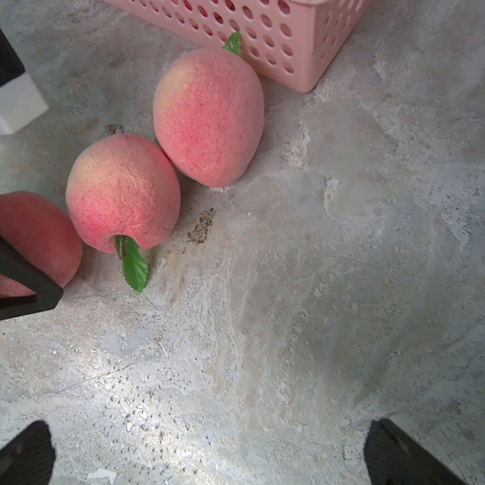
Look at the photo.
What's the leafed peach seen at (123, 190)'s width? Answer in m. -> about 0.072 meters
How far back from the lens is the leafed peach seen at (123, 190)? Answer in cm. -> about 18.9 centimeters
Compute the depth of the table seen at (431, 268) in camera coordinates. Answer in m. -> about 0.194 meters
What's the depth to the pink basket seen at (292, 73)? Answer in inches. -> about 8.8 inches
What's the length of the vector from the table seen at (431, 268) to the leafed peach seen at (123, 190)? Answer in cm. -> about 19.0 centimeters
